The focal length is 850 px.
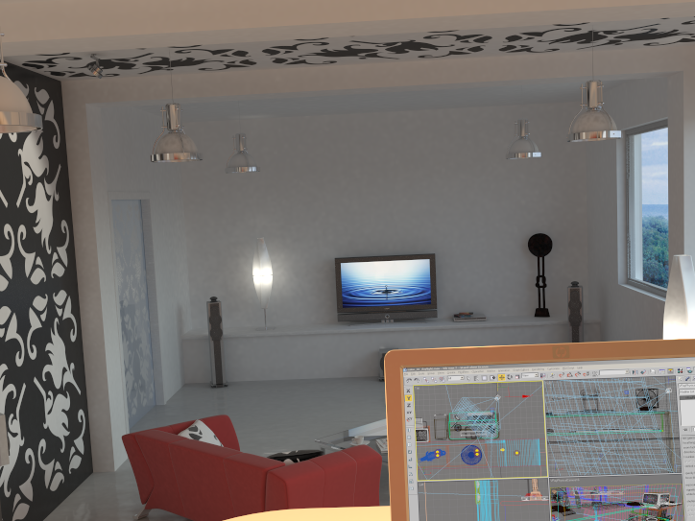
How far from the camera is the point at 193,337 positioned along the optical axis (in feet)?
37.0

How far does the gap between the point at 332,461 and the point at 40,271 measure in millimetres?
2939

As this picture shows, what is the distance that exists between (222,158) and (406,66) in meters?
4.95

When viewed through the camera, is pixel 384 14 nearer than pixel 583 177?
Yes

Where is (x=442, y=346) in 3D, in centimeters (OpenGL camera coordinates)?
(125, -114, -1120)

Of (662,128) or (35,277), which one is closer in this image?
(35,277)

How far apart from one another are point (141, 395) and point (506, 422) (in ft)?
29.5

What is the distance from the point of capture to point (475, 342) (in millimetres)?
11175

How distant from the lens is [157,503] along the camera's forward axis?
6217 mm

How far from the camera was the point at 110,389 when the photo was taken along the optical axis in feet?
25.2

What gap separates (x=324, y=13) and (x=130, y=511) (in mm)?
4204

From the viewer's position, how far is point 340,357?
11.3 meters

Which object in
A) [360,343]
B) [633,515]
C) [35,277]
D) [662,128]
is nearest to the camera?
[633,515]

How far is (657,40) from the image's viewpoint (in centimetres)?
686

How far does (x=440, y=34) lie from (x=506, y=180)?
571 centimetres

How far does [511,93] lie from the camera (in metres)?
10.1

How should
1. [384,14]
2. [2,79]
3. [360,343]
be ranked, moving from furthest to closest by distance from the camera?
[360,343] → [384,14] → [2,79]

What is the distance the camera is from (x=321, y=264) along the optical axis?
38.7ft

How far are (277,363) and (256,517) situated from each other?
9618mm

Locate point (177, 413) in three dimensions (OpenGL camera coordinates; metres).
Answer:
(-1.97, -1.76, -9.76)

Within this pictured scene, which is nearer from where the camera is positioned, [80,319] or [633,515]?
[633,515]

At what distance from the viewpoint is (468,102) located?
10.9 m

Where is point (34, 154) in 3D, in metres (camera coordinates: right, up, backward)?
(-2.48, 0.83, -6.75)
